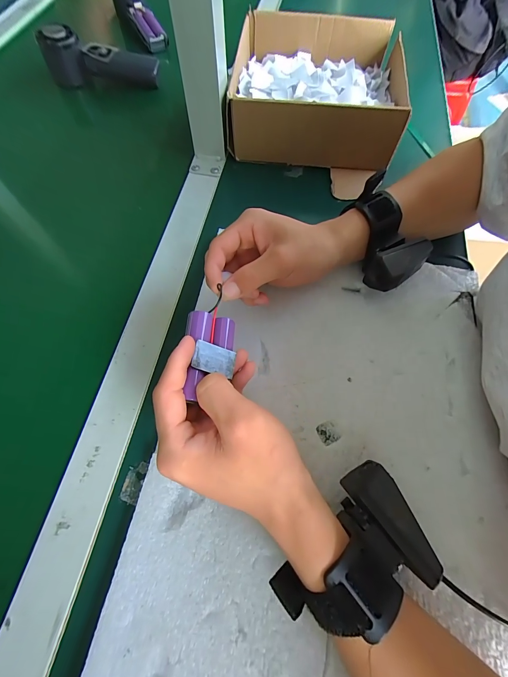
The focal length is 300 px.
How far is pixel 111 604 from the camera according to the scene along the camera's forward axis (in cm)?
19.3

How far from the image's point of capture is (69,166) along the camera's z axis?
56.9 centimetres

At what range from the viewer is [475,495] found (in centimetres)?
22.4

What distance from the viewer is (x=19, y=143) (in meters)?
0.51

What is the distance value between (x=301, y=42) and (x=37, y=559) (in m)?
0.70

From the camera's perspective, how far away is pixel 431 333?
28.0 centimetres

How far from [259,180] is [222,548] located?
0.39 metres

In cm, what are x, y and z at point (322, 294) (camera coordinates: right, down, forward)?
(6.8, -4.4, 29.3)

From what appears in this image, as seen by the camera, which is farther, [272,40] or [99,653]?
[272,40]

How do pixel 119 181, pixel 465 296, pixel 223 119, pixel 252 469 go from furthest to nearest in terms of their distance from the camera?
pixel 119 181, pixel 223 119, pixel 465 296, pixel 252 469

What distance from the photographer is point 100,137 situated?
0.53m

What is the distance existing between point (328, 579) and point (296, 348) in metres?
0.17

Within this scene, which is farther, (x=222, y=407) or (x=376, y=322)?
(x=376, y=322)

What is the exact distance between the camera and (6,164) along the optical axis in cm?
53.3

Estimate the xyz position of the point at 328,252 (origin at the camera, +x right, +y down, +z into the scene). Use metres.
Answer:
(0.063, -0.073, 0.248)

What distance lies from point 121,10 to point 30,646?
85.4cm

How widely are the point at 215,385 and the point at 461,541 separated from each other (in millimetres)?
212

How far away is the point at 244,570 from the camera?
20.3 cm

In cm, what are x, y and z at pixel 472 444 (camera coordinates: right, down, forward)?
(17.6, 8.6, 23.8)

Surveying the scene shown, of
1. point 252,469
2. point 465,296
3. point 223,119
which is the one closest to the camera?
point 252,469

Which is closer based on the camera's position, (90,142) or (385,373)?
(385,373)

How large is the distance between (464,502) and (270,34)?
2.012 feet

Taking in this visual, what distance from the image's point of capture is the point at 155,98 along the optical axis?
0.47m
